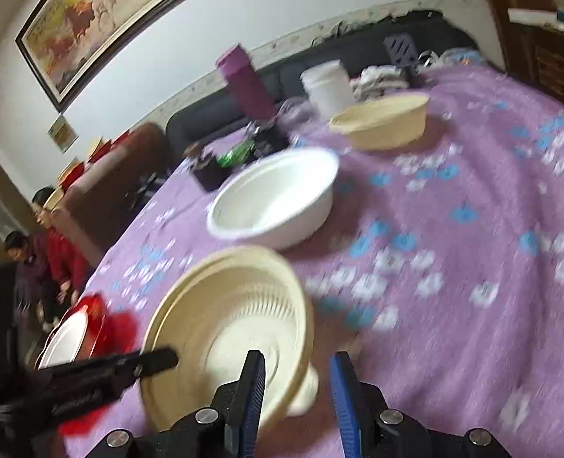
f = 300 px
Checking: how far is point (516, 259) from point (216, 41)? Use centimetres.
193.7

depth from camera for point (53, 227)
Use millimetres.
1419

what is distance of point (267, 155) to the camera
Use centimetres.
54.8

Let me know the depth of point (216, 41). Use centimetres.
157.3

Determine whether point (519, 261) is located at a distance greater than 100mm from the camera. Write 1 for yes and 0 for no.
1

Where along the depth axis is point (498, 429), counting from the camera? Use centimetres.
10.1

